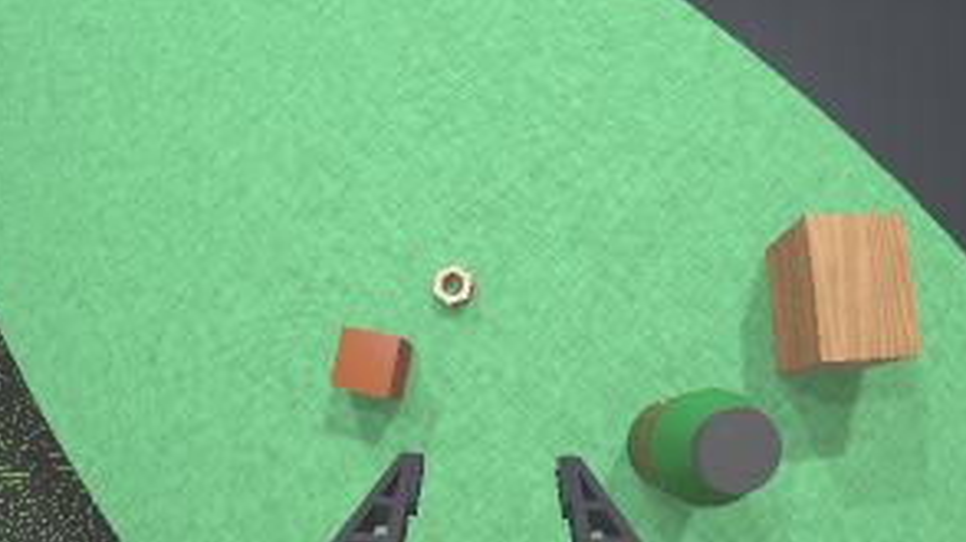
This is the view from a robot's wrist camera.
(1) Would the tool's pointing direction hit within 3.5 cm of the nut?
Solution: yes
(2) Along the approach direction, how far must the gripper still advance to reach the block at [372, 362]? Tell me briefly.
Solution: Close to 12.9 cm.
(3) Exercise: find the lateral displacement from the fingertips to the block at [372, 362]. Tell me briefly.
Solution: Looks like 6.0 cm to the left.
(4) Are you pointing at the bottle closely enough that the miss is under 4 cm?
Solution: no
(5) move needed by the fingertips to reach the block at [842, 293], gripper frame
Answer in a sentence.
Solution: 16.4 cm to the right, 1.6 cm up and 10.0 cm forward to get there.
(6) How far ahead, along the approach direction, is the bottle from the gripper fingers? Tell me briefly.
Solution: Something like 1.8 cm.
